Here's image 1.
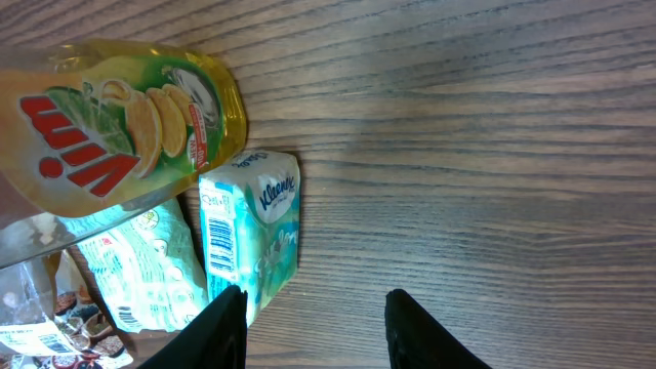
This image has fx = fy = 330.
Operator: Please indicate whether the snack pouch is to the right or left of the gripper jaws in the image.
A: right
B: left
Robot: B: left
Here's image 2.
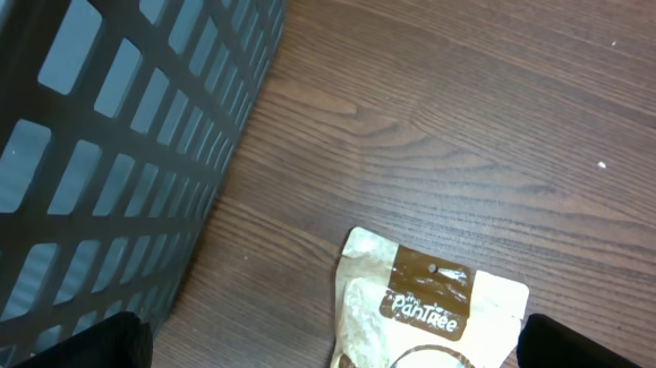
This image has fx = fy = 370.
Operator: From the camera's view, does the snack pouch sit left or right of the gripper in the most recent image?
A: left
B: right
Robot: B: right
